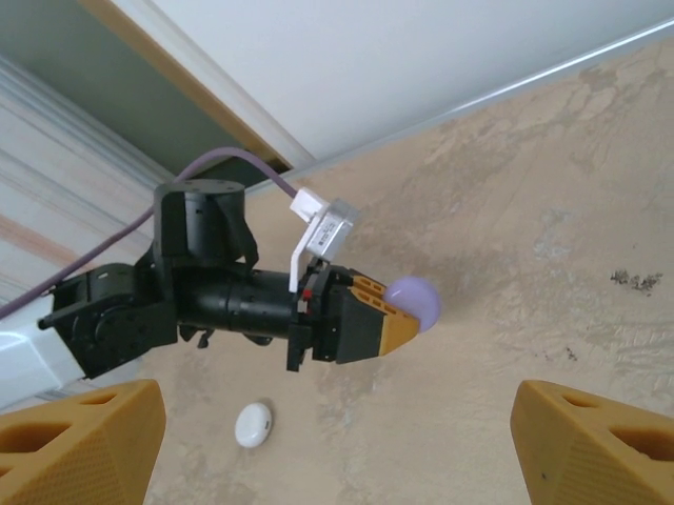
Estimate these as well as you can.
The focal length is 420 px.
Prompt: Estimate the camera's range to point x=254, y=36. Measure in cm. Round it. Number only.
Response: 65

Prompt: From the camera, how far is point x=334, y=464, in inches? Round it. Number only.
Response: 16

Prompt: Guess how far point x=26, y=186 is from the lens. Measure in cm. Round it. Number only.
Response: 76

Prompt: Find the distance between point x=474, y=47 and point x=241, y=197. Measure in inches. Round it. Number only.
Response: 17

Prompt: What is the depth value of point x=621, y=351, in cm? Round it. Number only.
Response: 30

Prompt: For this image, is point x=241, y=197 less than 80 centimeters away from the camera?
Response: Yes.

